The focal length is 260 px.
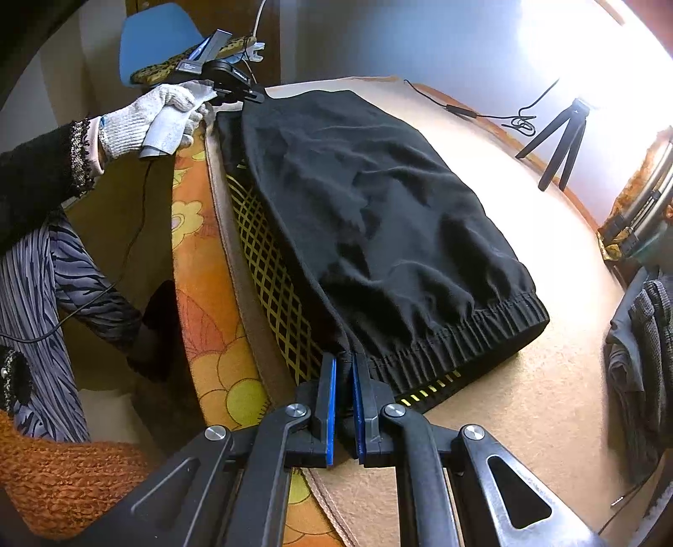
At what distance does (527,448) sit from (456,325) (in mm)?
122

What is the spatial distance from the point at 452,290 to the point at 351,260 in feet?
0.217

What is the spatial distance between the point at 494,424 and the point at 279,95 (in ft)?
1.869

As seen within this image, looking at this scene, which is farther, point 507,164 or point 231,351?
point 507,164

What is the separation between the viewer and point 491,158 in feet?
1.017

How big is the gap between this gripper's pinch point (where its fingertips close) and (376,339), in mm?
25

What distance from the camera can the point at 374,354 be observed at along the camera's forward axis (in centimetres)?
13.6

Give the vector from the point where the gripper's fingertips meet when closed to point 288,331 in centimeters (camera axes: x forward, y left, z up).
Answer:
(2.2, 3.0, 1.3)

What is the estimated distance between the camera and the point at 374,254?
163 millimetres

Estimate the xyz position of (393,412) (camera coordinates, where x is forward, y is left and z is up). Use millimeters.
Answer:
(76, -18, -39)

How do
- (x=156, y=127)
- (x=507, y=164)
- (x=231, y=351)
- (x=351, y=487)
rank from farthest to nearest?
(x=507, y=164) → (x=156, y=127) → (x=231, y=351) → (x=351, y=487)

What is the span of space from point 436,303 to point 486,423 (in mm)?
93

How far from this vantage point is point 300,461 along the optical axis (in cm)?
6.4

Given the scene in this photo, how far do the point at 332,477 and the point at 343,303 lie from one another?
102 millimetres

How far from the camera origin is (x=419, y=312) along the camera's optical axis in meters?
0.142

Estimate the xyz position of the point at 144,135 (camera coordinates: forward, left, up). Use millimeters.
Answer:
(200, 227, 186)

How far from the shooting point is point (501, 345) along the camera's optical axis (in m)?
0.133

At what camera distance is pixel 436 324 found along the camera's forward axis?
144 millimetres

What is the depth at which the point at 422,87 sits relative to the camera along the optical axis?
49.0 centimetres

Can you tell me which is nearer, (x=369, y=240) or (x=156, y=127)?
(x=369, y=240)

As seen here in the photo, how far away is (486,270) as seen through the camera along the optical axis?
154 mm

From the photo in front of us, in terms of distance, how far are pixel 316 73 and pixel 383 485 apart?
1.576 metres

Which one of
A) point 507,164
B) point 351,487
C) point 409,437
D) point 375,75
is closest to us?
point 409,437

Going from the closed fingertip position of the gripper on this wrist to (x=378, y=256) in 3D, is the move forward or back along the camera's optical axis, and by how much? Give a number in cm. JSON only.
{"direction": "forward", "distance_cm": 3.3}

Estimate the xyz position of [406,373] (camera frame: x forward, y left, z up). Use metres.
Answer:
(0.130, -0.037, -0.043)

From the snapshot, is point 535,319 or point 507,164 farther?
point 507,164

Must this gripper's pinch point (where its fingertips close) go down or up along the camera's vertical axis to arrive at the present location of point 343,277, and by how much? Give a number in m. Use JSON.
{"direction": "up", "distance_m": 0.046}
